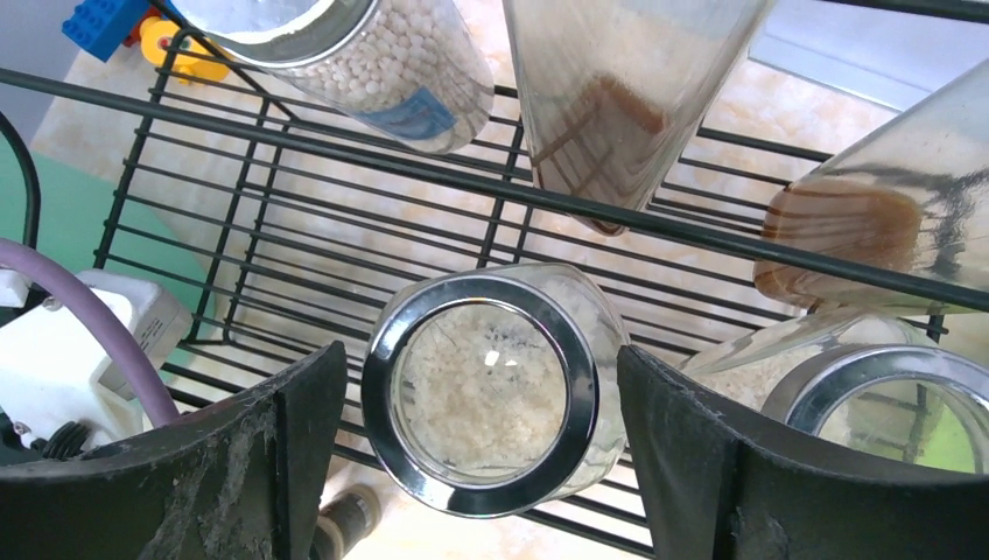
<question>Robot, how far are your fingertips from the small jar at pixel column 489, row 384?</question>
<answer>Around 1.0 cm</answer>
